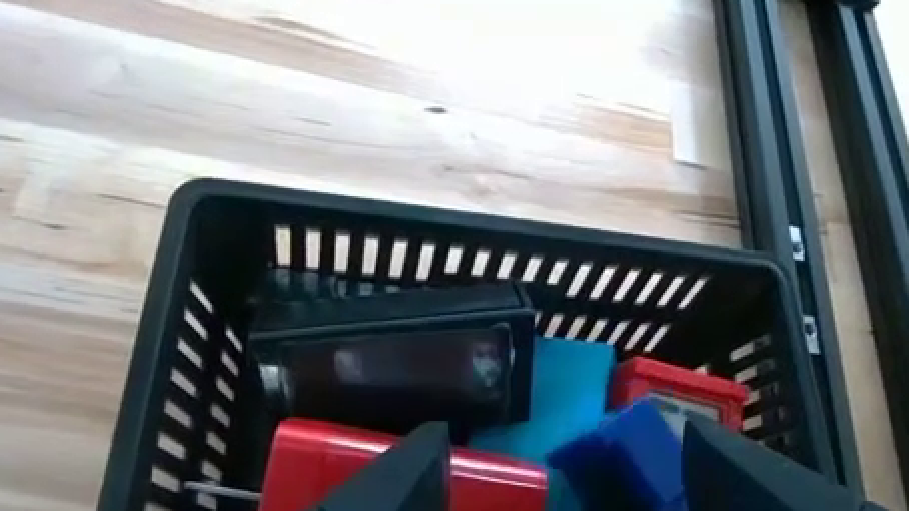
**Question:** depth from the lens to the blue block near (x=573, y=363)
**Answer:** 6.8 inches

